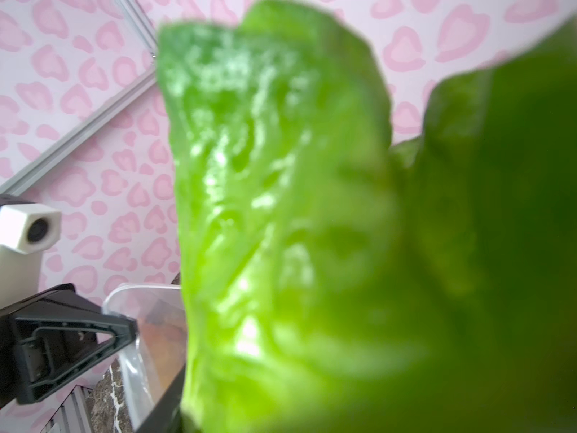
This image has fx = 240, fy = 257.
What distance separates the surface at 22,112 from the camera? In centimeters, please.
45.3 cm or so.
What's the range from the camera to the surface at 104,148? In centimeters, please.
The camera is 56.9 cm from the surface at 104,148.
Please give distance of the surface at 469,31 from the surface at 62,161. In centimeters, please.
Just about 78.3 cm.
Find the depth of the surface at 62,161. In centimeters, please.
Estimated at 51.1 cm.
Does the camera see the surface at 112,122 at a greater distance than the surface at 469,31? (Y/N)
Y.
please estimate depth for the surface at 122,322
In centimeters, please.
The depth is 18.2 cm.
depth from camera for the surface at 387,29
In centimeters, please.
It's 38.5 cm away.
